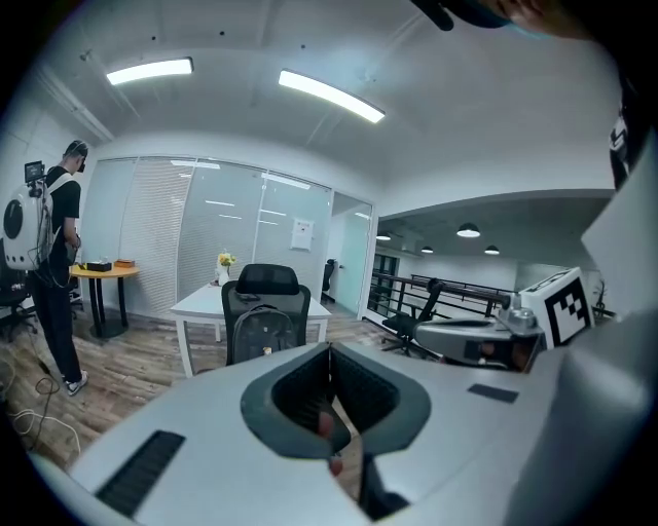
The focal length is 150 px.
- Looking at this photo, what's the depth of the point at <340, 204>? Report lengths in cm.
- ~299.3 centimeters.
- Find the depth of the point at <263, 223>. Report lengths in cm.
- ~210.8 centimeters.
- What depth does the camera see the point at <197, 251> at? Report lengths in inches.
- ~68.2 inches.
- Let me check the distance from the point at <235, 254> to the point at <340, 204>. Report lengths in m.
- ~2.131 meters.
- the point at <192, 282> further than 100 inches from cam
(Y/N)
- N.
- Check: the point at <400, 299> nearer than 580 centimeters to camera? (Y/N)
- Y.
